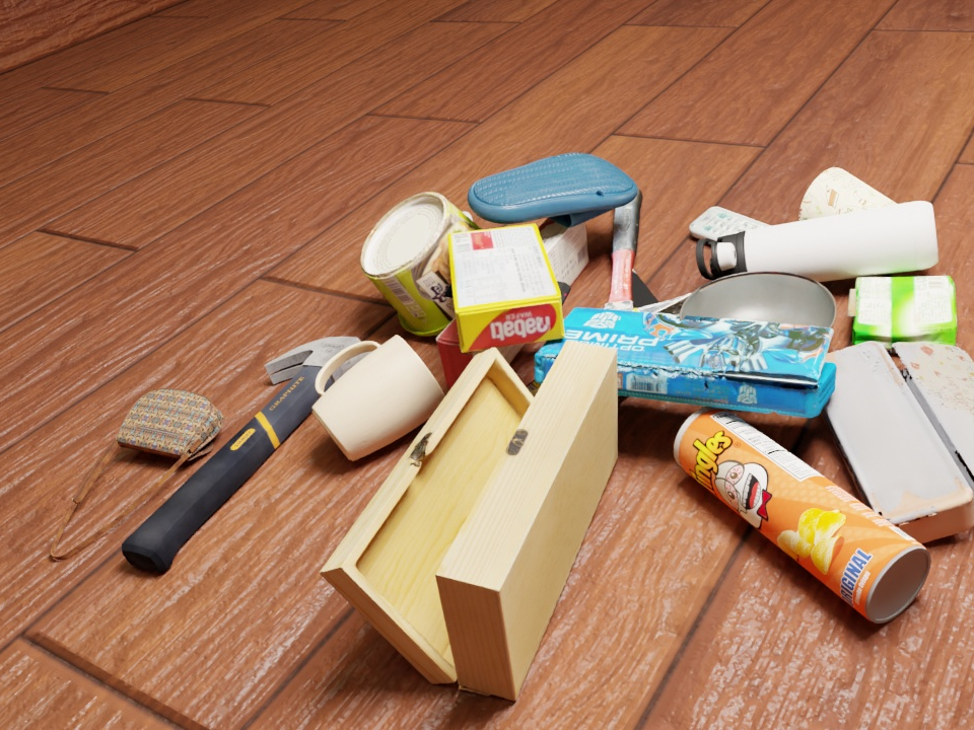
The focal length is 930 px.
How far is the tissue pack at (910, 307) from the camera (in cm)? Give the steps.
Edge pixels: (850, 311), (956, 310)
Physical size across the view ≈ 10.3 cm
Size in the image = √((956 − 850)² + (311 − 310)²) = 106 px
Distance = focal length × physical size ÷ size in the image = 930 × 10.3 ÷ 106 = 90.4 cm
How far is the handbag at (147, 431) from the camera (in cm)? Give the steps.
Edge pixels: (48, 558), (221, 412)
Physical size across the view ≈ 21.4 cm
Size in the image = √((221 − 48)² + (558 − 412)²) = 226 px
Distance = focal length × physical size ÷ size in the image = 930 × 21.4 ÷ 226 = 88.1 cm
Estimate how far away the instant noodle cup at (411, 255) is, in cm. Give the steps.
Edge pixels: (441, 194), (405, 330)
Physical size across the view ≈ 15.3 cm
Size in the image = √((441 − 405)² + (330 − 194)²) = 141 px
Distance = focal length × physical size ÷ size in the image = 930 × 15.3 ÷ 141 = 100.9 cm
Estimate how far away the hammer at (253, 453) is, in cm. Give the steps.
Edge pixels: (333, 337), (143, 571)
Physical size across the view ≈ 28.7 cm
Size in the image = √((333 − 143)² + (571 − 337)²) = 301 px
Distance = focal length × physical size ÷ size in the image = 930 × 28.7 ÷ 301 = 88.7 cm
